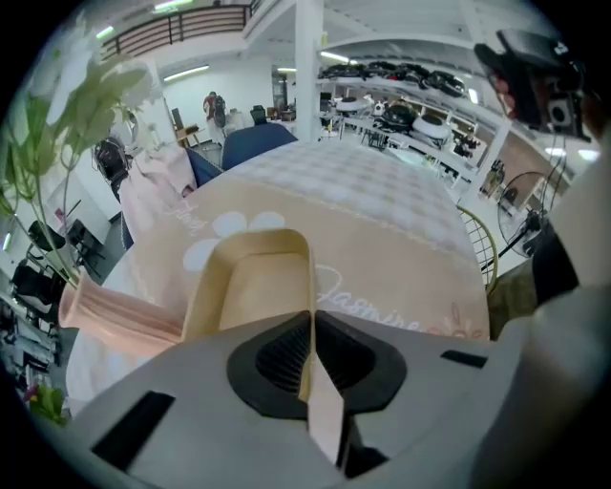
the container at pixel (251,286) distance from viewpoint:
6 in
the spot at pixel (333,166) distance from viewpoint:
15 in
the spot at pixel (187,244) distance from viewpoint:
8 in
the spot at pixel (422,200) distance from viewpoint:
12 in
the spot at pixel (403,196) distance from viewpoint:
12 in
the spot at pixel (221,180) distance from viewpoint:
14 in
